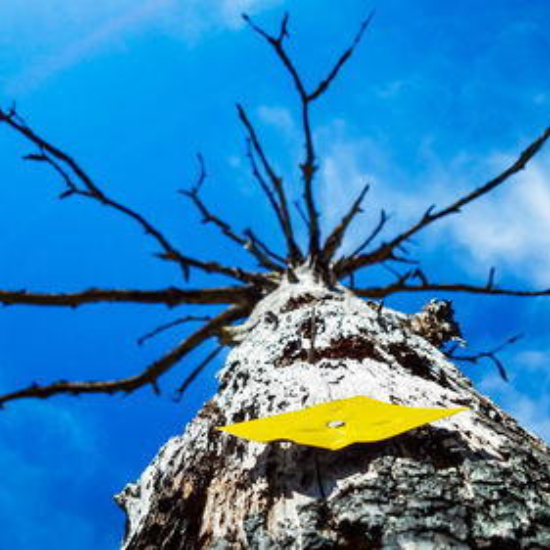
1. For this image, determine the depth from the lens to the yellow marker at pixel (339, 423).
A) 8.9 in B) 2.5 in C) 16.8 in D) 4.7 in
C
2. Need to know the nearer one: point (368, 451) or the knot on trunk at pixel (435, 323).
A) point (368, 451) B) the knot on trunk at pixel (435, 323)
A
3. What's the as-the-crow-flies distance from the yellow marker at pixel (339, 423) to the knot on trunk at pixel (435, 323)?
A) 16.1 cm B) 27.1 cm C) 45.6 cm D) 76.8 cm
C
